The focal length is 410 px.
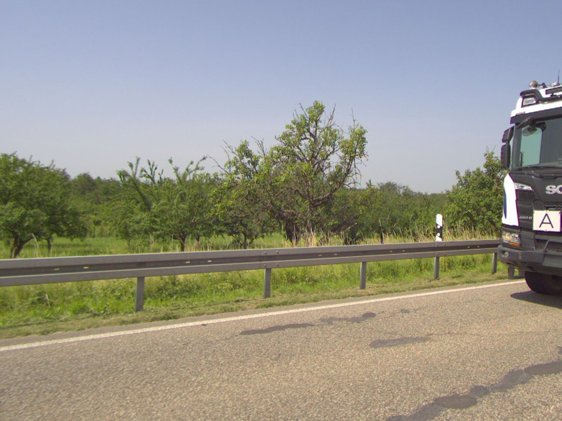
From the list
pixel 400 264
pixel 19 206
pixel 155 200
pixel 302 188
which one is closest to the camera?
pixel 400 264

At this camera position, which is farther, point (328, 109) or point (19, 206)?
point (19, 206)

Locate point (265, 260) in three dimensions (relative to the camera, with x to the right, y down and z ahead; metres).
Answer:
(-0.24, 0.76, 6.61)

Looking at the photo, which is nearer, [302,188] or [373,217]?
[302,188]

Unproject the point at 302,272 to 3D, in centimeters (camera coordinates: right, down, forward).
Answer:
(46, 125, 876)

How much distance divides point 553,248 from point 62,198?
18462 mm

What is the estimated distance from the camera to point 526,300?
6.44 m

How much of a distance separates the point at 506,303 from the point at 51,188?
19.5 m

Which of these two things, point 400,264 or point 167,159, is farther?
point 167,159

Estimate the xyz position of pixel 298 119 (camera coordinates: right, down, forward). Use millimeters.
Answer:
(539, -2750, 12887)

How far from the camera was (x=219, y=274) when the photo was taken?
8355 millimetres

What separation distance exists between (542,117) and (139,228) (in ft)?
56.5

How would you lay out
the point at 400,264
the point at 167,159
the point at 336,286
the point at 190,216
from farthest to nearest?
the point at 190,216 → the point at 167,159 → the point at 400,264 → the point at 336,286

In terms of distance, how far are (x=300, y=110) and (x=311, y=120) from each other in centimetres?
52

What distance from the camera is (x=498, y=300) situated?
251 inches

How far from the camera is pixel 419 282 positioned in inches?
300

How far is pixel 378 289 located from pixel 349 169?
599cm

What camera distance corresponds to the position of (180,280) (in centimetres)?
778

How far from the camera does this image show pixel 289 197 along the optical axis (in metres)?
12.7

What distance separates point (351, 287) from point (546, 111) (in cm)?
461

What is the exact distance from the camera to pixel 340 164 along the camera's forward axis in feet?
41.0

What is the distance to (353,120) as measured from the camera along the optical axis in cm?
1267

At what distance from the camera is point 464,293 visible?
690 centimetres
